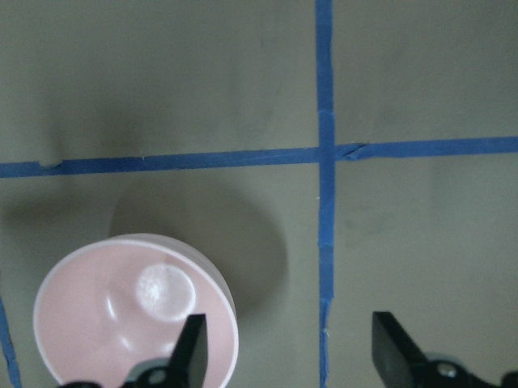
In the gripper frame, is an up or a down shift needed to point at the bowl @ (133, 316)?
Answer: down
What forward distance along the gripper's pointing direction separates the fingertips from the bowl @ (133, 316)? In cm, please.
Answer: 9.7 cm
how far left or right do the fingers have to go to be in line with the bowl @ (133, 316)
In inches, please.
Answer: left: 4.0 in
